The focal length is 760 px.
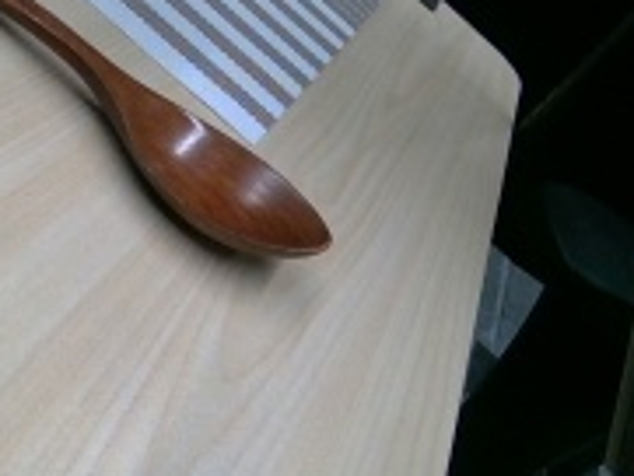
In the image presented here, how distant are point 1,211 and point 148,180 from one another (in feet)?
0.14

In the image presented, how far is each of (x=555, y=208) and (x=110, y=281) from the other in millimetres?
318

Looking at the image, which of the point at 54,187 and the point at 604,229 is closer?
the point at 54,187

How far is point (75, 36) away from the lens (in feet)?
0.68

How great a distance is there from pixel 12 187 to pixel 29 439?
6.5 centimetres

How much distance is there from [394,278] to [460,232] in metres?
0.07

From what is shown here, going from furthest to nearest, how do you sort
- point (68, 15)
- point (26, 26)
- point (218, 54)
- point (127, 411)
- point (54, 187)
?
1. point (218, 54)
2. point (68, 15)
3. point (26, 26)
4. point (54, 187)
5. point (127, 411)

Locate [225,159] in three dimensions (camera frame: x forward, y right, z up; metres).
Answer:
(0.213, -0.026, 0.022)

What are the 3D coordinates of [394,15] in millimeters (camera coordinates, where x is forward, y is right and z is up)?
(431, 40, 120)

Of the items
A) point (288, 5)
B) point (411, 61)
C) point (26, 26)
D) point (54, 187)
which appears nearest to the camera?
point (54, 187)

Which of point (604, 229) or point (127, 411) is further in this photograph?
point (604, 229)

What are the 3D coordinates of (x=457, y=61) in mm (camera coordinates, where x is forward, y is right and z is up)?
(453, 77, 100)

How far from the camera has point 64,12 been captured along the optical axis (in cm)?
23.2

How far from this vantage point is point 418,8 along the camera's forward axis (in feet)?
1.53

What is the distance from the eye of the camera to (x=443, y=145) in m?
0.36

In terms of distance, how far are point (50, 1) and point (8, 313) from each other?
12.1cm

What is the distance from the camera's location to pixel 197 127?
213 millimetres

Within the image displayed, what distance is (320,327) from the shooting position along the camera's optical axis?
0.22 m

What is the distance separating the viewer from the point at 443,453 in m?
0.22

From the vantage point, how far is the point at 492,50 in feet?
1.69

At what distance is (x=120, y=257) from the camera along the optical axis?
18.3 cm

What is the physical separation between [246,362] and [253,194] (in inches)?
1.89

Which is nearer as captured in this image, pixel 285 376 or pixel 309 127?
pixel 285 376
